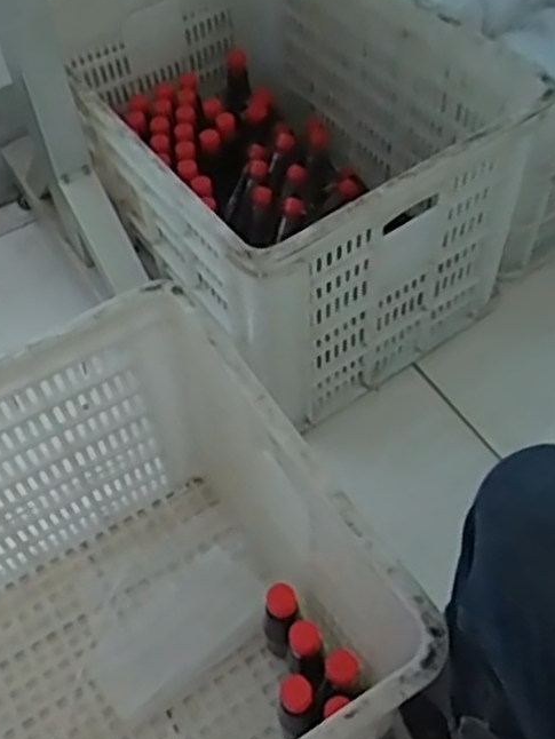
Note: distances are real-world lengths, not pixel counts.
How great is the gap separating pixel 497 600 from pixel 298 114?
102.0 centimetres

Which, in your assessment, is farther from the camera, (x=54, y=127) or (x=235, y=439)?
(x=54, y=127)

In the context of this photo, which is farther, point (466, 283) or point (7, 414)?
point (466, 283)

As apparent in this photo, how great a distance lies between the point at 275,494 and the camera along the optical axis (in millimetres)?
745

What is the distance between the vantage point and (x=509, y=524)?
1.606ft

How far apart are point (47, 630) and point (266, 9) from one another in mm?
959

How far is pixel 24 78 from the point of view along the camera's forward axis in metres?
0.877

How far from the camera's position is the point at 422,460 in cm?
104.5

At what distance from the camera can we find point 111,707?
854 mm

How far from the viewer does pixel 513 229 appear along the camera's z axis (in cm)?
110.3

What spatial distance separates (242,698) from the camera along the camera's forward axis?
85.9 centimetres

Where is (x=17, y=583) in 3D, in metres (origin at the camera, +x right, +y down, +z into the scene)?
(-0.310, 0.256, 0.946)

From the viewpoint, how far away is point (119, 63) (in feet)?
3.890

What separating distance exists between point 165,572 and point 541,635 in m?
0.551

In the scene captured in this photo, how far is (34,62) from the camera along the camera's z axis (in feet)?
2.840

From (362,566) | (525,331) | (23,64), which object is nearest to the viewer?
(362,566)

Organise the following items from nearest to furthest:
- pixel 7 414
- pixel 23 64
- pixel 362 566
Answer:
pixel 362 566 < pixel 7 414 < pixel 23 64

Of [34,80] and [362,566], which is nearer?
[362,566]

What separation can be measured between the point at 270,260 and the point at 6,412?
0.290 meters

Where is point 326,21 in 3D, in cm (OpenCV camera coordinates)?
(7.0, -50.1, 115.2)

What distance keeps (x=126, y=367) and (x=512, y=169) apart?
0.515 m

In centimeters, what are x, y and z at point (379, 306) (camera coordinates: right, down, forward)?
(12.2, -7.7, 97.1)

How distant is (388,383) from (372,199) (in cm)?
34.5
